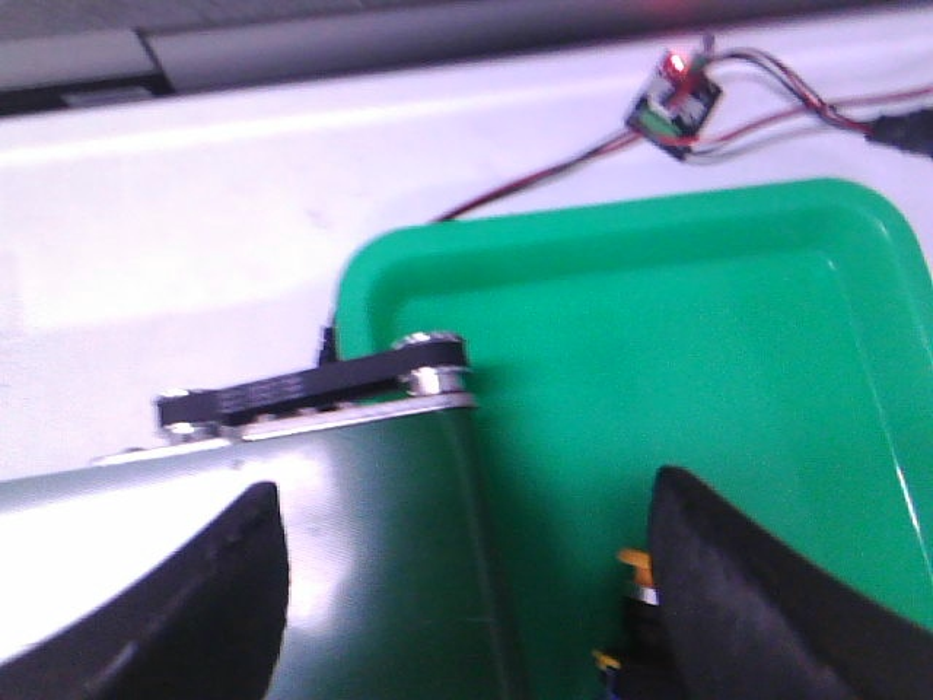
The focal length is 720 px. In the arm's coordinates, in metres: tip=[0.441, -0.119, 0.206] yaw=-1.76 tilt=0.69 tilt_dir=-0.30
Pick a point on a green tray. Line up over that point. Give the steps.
Green tray: at (734, 336)
Where the gripper would land: (443, 554)
Error right in the picture ≈ 0.136 m
Error up in the picture ≈ 0.096 m
Picture right, in the arm's axes = (cos(yaw), sin(yaw)) = (cos(-1.76), sin(-1.76)) = (-0.188, -0.982)
Picture up, in the arm's axes = (-sin(yaw), cos(yaw)) = (0.982, -0.188)
Move = error right × picture right + error up × picture up = 0.136 × (-0.188, -0.982) + 0.096 × (0.982, -0.188) = (0.069, -0.152) m
New position = tip + move = (0.441, -0.119) + (0.069, -0.152) = (0.510, -0.271) m
Length of the move = √(0.069² + (-0.152)²) = 0.167 m
Lined up to begin with (within 0.02 m)? 0.167 ≥ 0.02, so no
